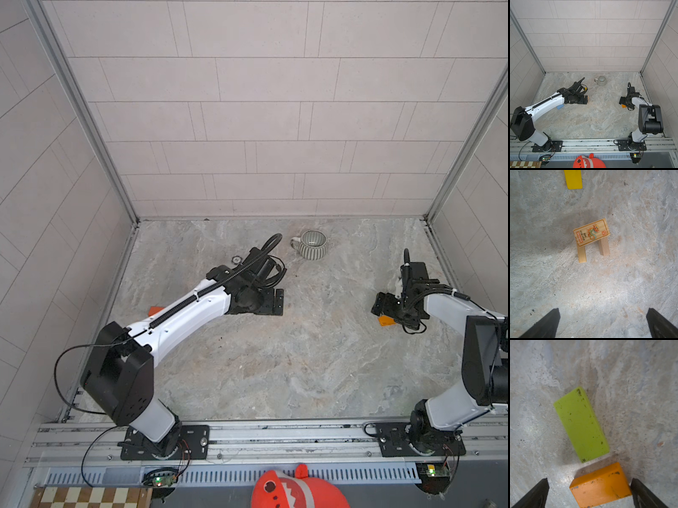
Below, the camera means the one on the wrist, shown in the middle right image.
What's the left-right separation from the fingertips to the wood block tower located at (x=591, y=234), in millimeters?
left: 18
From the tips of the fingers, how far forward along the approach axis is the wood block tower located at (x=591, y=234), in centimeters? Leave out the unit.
10.2
